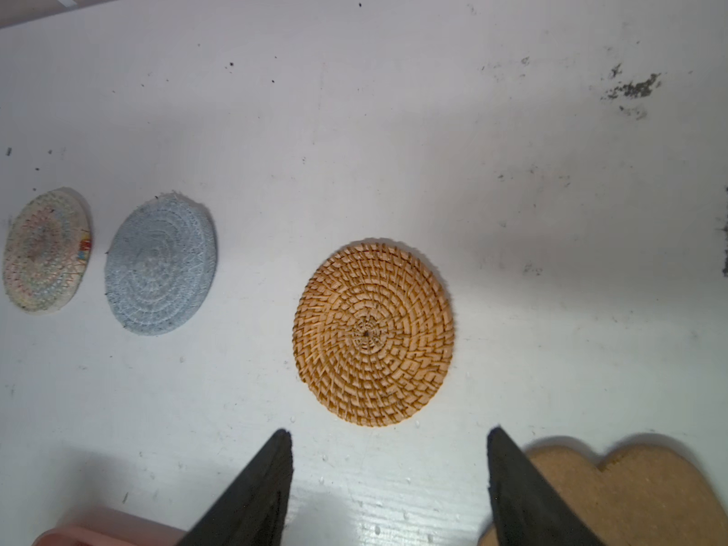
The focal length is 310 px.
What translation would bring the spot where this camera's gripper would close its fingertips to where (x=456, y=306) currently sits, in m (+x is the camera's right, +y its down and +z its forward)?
(0.049, -0.030, 0.091)

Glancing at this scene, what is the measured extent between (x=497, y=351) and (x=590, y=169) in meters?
0.114

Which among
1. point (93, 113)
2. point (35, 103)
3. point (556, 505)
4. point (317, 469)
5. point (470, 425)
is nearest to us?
point (556, 505)

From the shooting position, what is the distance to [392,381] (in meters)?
0.189

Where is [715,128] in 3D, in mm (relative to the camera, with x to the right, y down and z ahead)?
(192, -74, 151)

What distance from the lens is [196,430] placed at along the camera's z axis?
0.237 meters

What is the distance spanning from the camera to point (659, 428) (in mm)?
147

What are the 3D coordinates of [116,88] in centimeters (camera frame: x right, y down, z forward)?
(-23.4, -16.5, 31.0)

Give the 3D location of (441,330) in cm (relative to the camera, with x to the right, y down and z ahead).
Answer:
(4.7, 3.2, 18.3)

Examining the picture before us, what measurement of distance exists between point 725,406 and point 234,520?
0.722 feet

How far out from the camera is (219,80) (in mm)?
269

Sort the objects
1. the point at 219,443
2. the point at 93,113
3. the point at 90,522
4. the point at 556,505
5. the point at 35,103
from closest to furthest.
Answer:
the point at 556,505
the point at 219,443
the point at 90,522
the point at 93,113
the point at 35,103

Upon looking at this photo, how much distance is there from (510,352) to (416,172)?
0.121 metres

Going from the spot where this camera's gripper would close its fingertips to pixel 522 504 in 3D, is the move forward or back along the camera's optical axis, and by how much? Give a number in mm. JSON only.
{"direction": "back", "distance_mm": 27}

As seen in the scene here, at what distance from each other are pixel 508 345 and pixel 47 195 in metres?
0.419

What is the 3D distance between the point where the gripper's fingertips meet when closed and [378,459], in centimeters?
11.4

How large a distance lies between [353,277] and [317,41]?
178 mm

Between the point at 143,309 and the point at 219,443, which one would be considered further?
the point at 143,309

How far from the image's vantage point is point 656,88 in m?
0.162

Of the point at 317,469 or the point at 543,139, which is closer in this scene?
the point at 543,139

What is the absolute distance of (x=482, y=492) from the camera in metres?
0.171

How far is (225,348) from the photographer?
0.237m

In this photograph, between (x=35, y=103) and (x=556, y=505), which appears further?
(x=35, y=103)

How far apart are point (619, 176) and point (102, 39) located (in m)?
0.468

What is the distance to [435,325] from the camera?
0.603 ft

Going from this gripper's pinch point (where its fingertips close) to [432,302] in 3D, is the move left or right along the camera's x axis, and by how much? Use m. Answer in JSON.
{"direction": "right", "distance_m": 0.034}

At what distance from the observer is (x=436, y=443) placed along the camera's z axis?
0.597 ft
